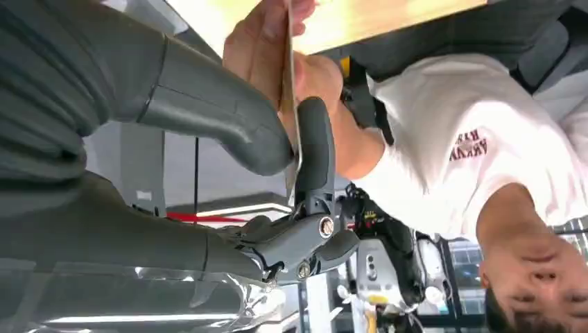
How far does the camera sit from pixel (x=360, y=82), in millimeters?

935

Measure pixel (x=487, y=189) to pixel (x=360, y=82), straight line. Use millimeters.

476

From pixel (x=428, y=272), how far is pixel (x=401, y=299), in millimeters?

198

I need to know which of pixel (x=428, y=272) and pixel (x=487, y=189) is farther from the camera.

pixel (x=428, y=272)

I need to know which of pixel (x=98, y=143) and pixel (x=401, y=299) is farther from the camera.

pixel (x=401, y=299)

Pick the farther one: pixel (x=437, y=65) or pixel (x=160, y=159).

pixel (x=160, y=159)

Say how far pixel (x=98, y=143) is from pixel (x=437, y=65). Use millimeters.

1200

